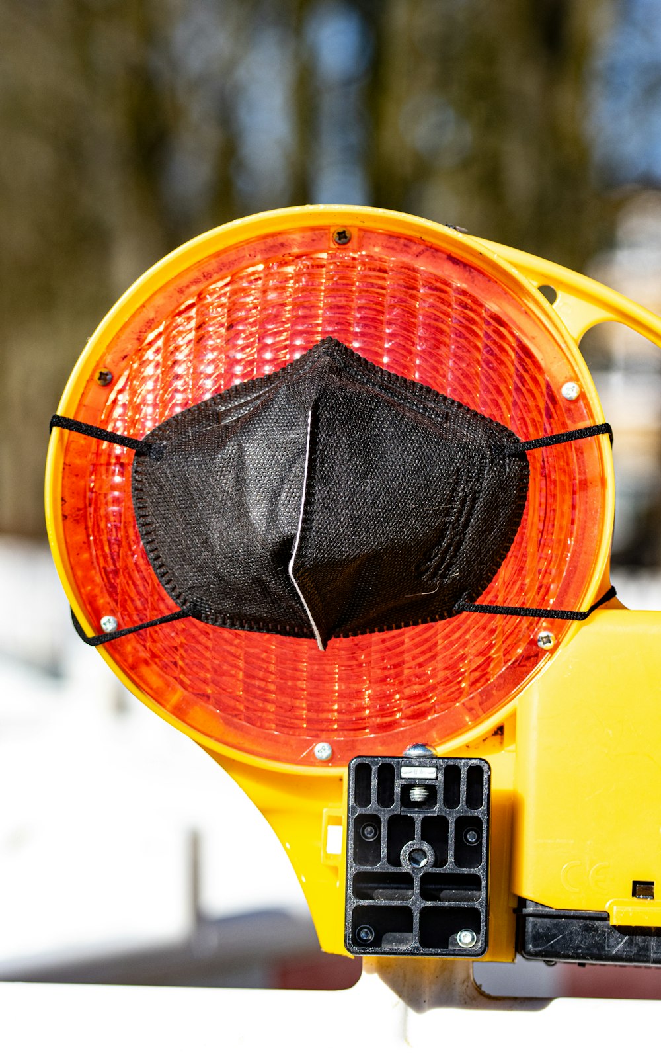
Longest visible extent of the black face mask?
Approx. 170 millimeters
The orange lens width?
Approx. 203 millimeters
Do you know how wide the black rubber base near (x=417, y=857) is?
Approx. 49 millimeters
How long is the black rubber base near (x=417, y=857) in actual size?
Approx. 69 millimeters
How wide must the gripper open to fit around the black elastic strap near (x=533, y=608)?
Approx. 4 millimeters
